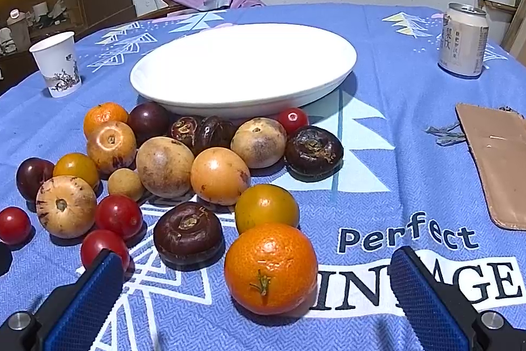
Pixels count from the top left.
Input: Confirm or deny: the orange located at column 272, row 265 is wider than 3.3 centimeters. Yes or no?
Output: Yes.
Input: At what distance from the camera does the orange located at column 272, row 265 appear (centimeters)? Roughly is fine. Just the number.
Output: 14
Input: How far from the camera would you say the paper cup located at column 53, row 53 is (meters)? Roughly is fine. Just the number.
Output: 0.39
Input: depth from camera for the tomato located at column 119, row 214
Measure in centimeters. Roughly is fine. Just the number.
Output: 19
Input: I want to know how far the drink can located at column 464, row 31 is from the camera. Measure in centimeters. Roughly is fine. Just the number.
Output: 33
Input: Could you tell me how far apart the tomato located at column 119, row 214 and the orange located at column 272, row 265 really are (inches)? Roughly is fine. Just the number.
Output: 4
